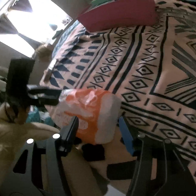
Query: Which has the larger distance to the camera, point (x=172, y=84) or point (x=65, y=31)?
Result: point (x=65, y=31)
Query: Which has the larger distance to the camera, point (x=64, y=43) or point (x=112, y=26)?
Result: point (x=64, y=43)
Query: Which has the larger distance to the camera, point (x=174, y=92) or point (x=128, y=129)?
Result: point (x=174, y=92)
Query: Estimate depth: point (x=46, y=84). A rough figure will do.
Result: 426 mm
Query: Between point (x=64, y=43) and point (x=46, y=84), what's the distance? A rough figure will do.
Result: 290 mm
